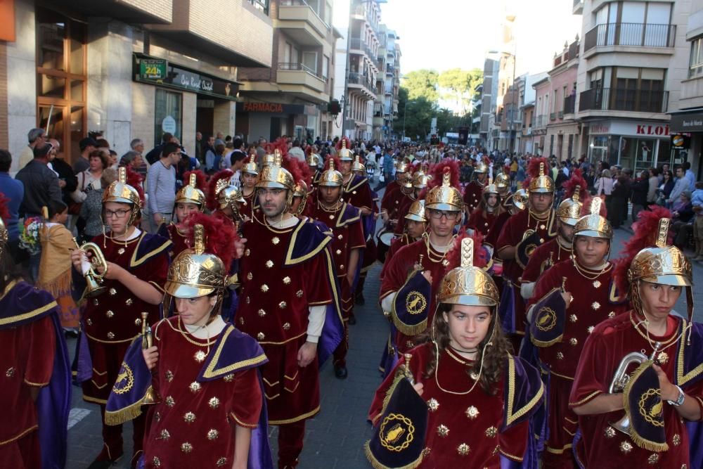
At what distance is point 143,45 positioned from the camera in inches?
690

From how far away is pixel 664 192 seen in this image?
70.4 ft

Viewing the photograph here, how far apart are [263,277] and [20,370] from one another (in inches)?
70.3

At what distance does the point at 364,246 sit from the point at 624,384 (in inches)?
195

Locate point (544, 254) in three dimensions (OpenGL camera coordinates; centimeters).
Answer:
(180, -18, -627)

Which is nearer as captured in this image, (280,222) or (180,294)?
(180,294)

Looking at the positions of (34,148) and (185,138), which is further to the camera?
(185,138)

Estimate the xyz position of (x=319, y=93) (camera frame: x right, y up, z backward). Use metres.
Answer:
(-1.77, 7.78, -37.16)

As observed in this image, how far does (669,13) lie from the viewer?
37.0m

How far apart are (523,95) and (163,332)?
67.6 m

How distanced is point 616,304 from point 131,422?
4.19 metres

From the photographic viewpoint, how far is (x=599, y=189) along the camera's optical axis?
79.4 feet

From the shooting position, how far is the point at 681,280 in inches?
143

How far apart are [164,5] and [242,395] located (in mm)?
14208

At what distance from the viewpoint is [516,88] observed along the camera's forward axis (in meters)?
70.1

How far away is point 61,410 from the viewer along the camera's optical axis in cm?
403

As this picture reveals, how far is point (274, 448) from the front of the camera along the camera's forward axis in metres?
5.61

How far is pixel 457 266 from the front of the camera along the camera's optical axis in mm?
3523

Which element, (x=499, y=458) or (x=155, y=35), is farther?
(x=155, y=35)

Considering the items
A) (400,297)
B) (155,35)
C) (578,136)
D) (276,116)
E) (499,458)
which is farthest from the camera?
(578,136)

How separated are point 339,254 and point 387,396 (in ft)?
17.1

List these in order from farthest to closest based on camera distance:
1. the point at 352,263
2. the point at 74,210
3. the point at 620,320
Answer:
the point at 74,210, the point at 352,263, the point at 620,320

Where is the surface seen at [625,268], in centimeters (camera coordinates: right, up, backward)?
(166, -21, -407)
